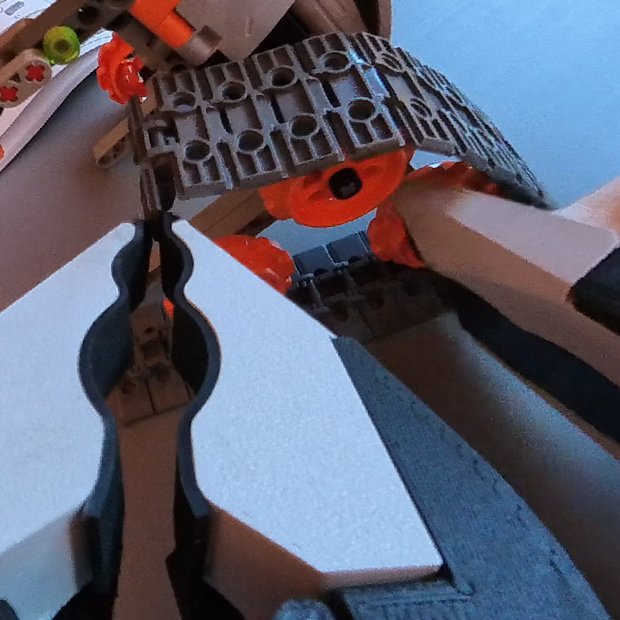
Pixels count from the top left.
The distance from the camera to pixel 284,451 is 8 cm.
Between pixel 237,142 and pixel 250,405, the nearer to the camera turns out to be pixel 250,405.
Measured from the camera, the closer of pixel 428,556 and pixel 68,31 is pixel 428,556.
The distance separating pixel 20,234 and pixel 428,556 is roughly 21 cm.
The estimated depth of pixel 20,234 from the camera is 22 cm.
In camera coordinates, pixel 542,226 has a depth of 13 cm.
